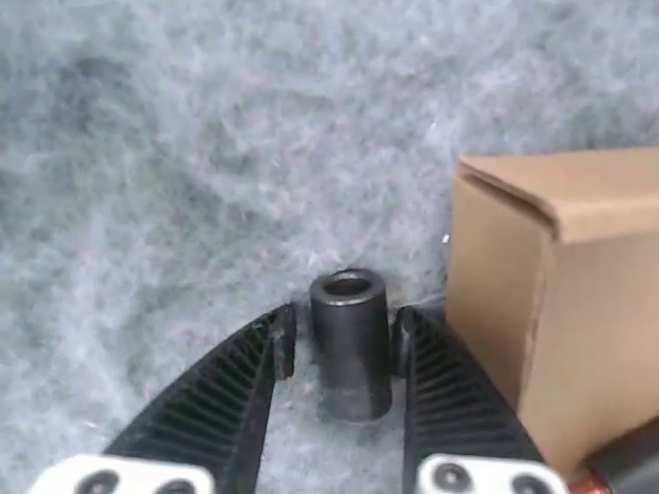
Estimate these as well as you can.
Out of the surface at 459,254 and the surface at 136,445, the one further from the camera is the surface at 459,254.
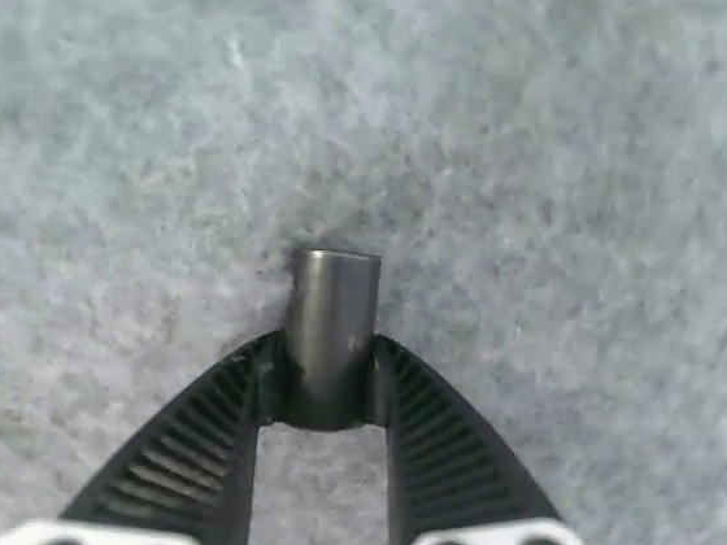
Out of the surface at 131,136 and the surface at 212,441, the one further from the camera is the surface at 131,136.
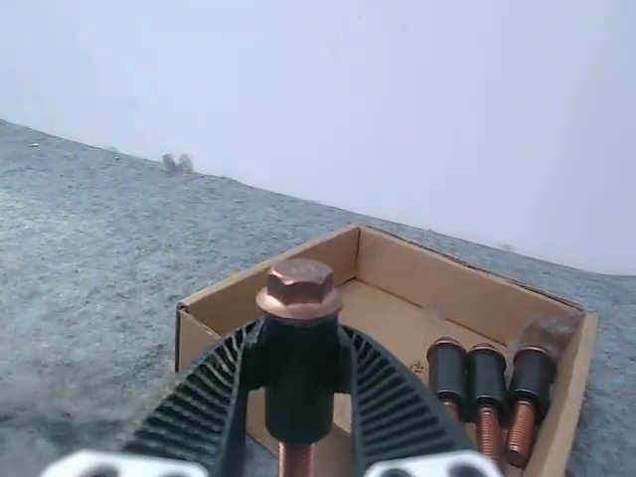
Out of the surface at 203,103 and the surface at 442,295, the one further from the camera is the surface at 203,103.
